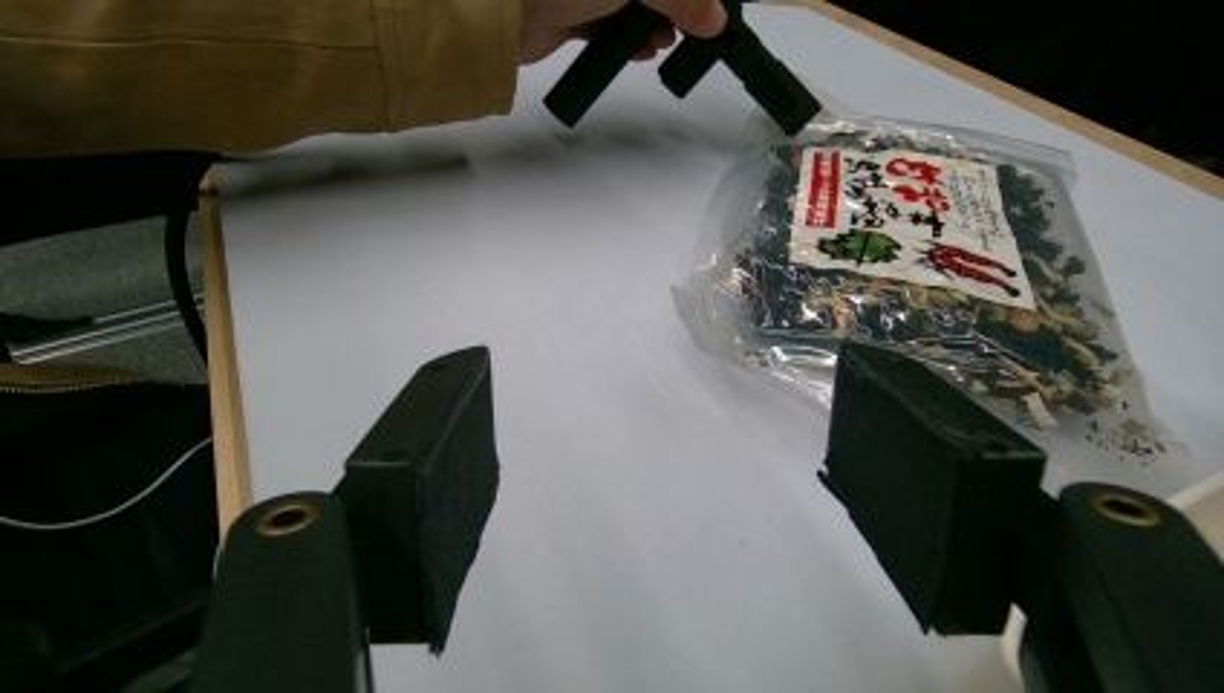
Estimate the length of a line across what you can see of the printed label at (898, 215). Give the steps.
Real span ≈ 10.1 cm
Edges: (798, 195), (1014, 238)
Span in the image = √((1014 - 798)² + (238 - 195)²) = 220 px
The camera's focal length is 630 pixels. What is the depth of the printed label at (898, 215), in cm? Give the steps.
Distance from the camera = focal length · real span / span in the image = 630 · 10.1 / 220 = 28.9 cm
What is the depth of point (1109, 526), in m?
0.062
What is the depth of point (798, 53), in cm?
50.4
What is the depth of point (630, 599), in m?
0.191
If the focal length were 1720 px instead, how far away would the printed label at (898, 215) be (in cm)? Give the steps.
Distance from the camera = focal length · real span / span in the image = 1720 · 10.1 / 220 = 79.0 cm
